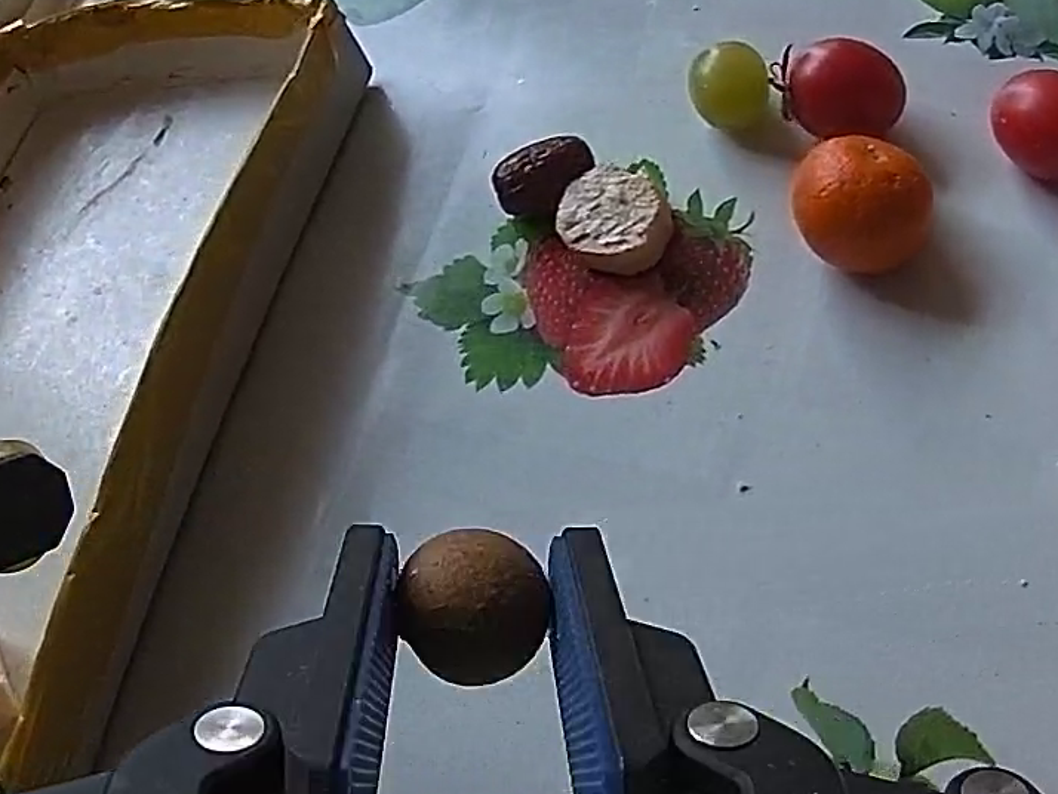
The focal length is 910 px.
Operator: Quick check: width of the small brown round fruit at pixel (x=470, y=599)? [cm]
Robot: 2.2 cm
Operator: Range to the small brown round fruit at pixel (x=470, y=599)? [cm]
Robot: 11.7 cm
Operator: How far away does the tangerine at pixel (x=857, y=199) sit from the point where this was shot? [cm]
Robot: 20.0 cm
